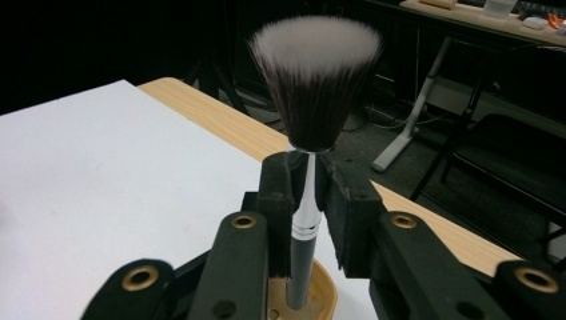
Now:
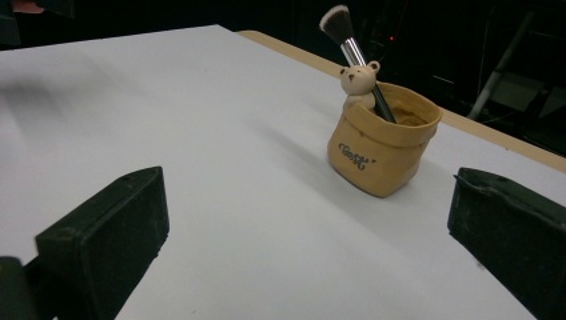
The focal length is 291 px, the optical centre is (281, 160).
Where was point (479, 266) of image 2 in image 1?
out of view
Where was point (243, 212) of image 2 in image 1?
out of view
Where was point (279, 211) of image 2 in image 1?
out of view
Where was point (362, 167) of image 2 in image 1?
out of view
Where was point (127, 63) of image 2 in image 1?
out of view
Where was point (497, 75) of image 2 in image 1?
[430, 81]
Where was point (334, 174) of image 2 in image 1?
out of view
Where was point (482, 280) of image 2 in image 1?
out of view
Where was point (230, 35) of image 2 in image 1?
[136, 95]
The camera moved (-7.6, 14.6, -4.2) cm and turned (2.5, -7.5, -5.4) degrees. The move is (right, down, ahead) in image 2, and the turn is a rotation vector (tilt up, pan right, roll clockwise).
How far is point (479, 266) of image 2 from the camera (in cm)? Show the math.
Same point in image 1: out of view, so can't triangulate
Estimated depth ~ 21.1 cm
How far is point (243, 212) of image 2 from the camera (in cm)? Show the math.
Same point in image 1: out of view, so can't triangulate
Estimated depth ~ 23.6 cm
